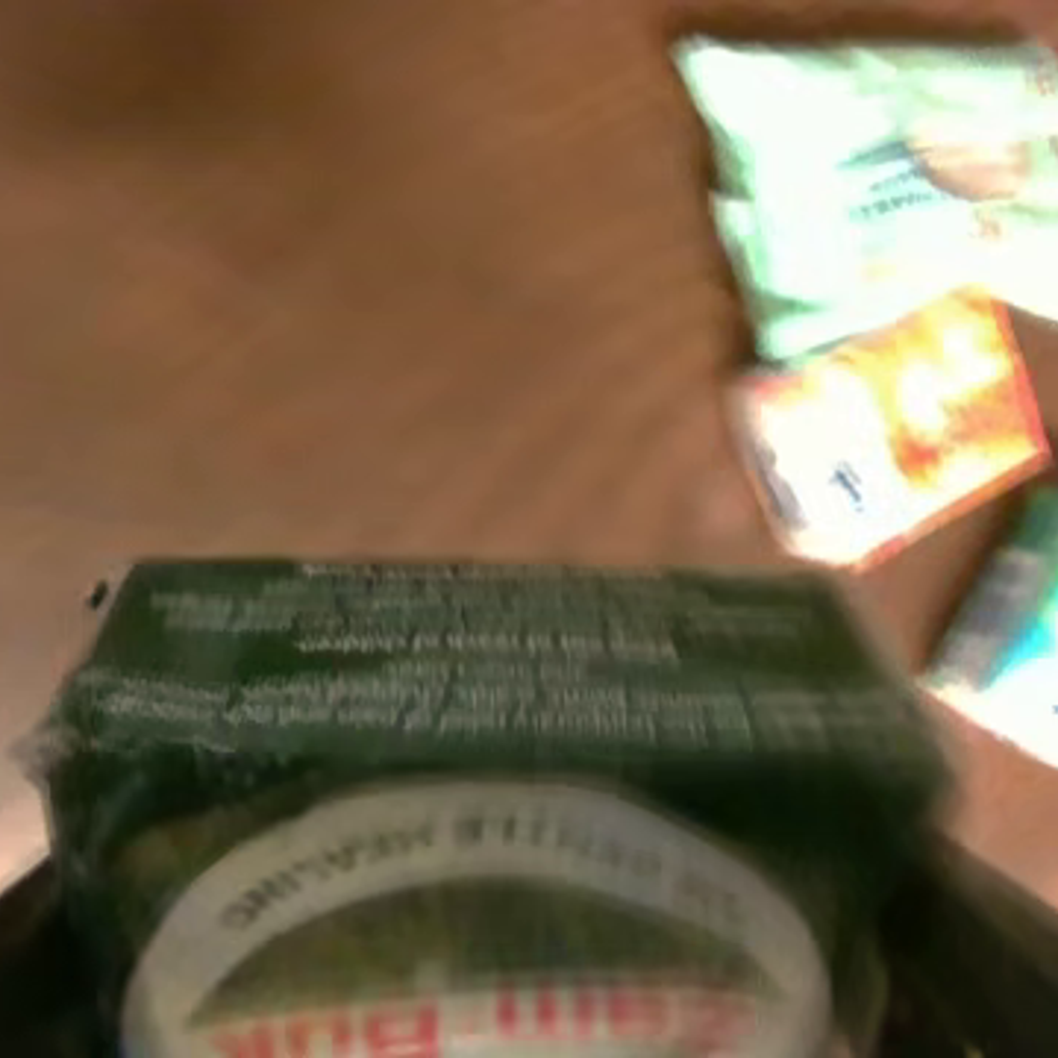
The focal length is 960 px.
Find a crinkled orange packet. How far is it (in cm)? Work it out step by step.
Location: (889, 430)
Opposite edges: (856, 338), (928, 527)
Apparent size = sqrt((928 - 856)^2 + (527 - 338)^2) = 202 px
Real size: about 5.5 cm
Depth = focal length * real size / apparent size = 960 * 5.5 / 202 = 26.1 cm
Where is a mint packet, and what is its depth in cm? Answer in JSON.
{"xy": [906, 151], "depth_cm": 23.9}
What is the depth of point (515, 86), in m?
0.24
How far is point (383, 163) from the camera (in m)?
0.23
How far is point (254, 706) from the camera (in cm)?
6.4
